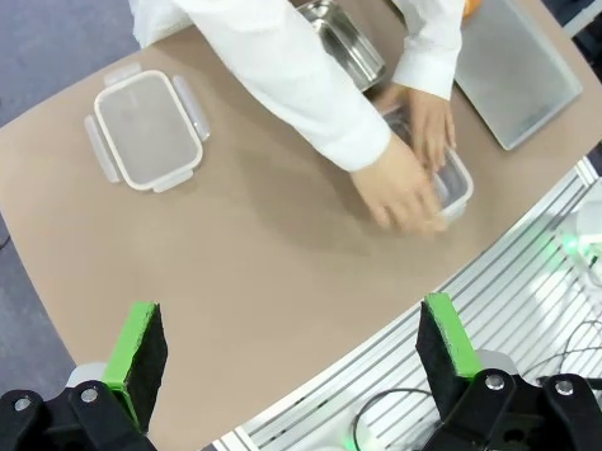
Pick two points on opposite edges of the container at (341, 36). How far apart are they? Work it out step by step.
Physical size ~ 18.4 cm
Opposite edges: (311, 1), (377, 82)
Size in pixels = sqrt((377 - 311)**2 + (82 - 1)**2) = 104 px
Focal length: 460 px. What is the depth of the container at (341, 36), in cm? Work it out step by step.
Distance from the camera = focal length * physical size / size in pixels = 460 * 18.4 / 104 = 81.4 cm
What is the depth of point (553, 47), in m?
0.885
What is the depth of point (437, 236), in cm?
72.9
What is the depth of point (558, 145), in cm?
82.9
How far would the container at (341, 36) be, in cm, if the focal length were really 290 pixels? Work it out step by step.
Distance from the camera = focal length * physical size / size in pixels = 290 * 18.4 / 104 = 51.3 cm
